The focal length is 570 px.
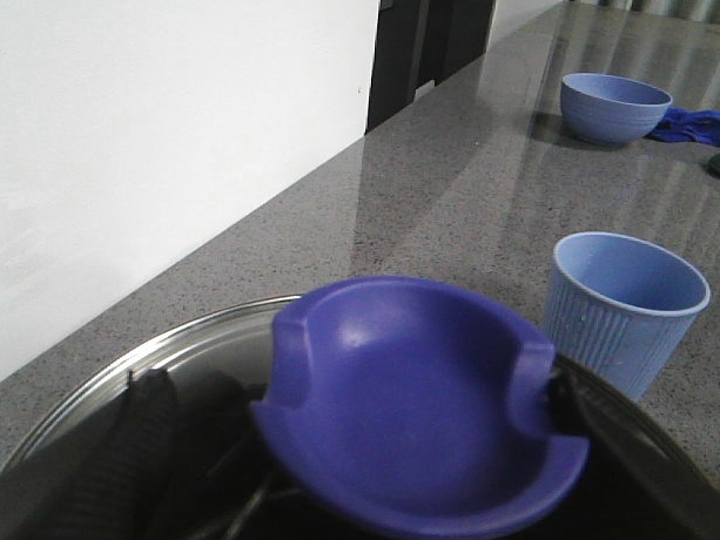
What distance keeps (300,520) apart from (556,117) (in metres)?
0.882

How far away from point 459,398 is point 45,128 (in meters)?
0.312

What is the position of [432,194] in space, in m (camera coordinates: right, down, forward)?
(0.080, -0.083, 0.629)

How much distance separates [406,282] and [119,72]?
1.021 feet

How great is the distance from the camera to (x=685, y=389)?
1.341 feet

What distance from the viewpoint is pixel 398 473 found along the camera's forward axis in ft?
0.300

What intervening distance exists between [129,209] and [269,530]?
0.975 ft

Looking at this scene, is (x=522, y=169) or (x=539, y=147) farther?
(x=539, y=147)

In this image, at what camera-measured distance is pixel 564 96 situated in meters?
0.815

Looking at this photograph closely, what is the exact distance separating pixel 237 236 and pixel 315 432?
42.7cm

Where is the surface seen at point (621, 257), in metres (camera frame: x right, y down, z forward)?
(0.165, -0.008, 0.366)

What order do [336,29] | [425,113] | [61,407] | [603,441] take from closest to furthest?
[603,441] → [61,407] → [336,29] → [425,113]

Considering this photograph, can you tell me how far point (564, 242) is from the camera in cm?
35.1

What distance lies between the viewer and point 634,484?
72 millimetres

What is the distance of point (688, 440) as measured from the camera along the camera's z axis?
368 millimetres

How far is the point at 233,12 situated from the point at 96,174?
17.1 cm

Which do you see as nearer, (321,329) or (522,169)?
(321,329)

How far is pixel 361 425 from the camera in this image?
0.325 ft

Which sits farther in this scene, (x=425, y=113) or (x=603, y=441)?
(x=425, y=113)

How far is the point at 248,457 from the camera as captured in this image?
0.645 feet

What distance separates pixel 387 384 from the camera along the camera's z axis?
0.347 ft

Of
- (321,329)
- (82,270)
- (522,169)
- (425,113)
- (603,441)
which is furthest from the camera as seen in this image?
(425,113)

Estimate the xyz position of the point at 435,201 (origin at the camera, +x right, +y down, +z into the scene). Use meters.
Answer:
(0.081, -0.074, 0.616)
